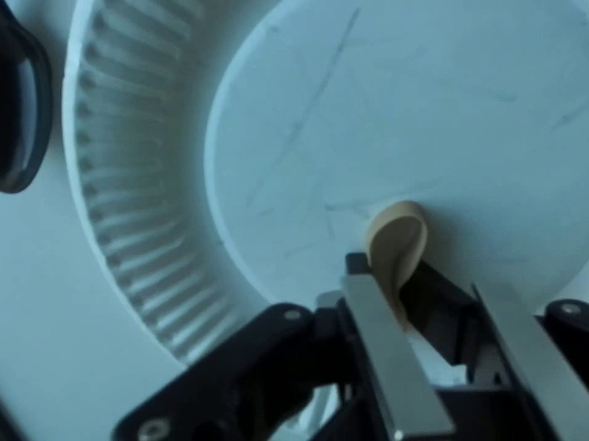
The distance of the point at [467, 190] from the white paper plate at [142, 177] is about 115 millimetres.
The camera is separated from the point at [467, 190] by 152 millimetres.
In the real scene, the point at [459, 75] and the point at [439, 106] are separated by 11 millimetres, point to point.
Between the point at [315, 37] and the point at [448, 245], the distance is 85 millimetres.
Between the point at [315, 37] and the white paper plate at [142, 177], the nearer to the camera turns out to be the point at [315, 37].
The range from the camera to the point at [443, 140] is 147 millimetres.
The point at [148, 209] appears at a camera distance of 171 millimetres.
